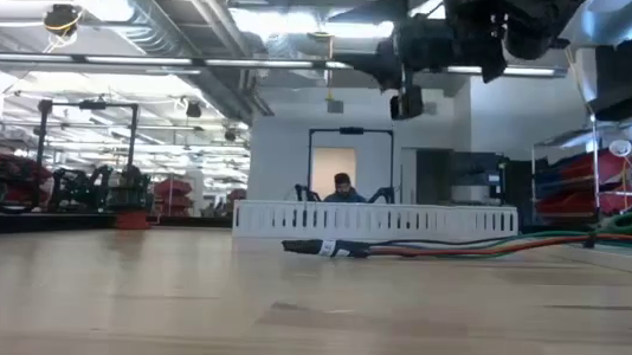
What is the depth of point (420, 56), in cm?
44.2
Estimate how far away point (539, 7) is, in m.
0.427
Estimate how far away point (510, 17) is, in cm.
44.3
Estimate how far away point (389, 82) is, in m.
0.447
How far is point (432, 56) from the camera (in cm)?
45.2
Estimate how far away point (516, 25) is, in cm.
44.7
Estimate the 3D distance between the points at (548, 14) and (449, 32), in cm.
10.8
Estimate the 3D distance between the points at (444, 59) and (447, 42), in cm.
2.1
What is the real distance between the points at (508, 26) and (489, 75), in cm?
6.0
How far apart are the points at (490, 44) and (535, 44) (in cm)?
5.0
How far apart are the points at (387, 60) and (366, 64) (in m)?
0.024
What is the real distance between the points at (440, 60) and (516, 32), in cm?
9.0
